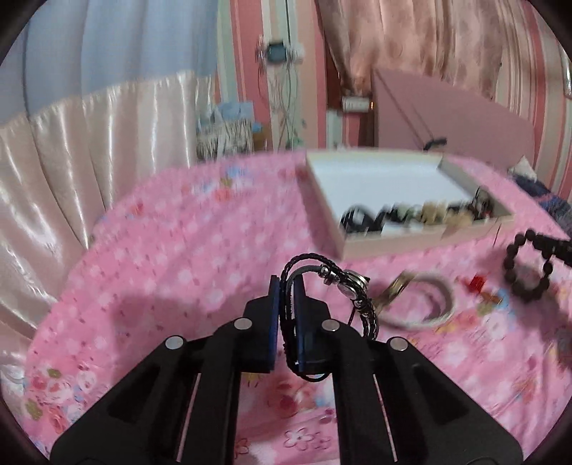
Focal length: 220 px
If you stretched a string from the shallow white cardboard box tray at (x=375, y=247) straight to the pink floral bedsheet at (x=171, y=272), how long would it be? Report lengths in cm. 21.1
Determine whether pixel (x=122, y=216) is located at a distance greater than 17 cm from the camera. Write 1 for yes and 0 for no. 1
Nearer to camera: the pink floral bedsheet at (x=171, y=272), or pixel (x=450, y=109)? pink floral bedsheet at (x=171, y=272)
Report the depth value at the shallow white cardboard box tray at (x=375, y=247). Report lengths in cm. 20.8
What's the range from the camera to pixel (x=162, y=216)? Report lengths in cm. 28.8
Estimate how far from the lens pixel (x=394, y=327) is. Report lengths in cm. 15.5
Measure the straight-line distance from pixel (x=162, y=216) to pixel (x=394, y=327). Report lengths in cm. 31.6
